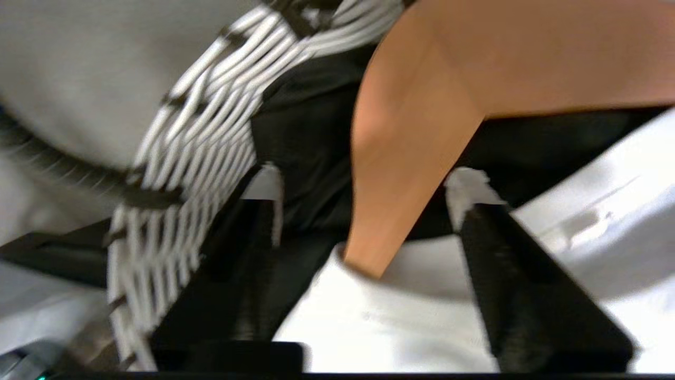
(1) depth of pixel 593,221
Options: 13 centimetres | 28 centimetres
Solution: 13 centimetres
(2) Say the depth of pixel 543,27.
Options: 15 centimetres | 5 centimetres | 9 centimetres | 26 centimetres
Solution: 9 centimetres
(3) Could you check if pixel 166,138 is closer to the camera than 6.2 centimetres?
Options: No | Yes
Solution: No
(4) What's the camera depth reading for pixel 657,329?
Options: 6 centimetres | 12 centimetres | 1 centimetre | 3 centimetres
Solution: 12 centimetres
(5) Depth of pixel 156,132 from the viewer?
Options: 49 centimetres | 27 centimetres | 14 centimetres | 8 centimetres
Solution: 14 centimetres
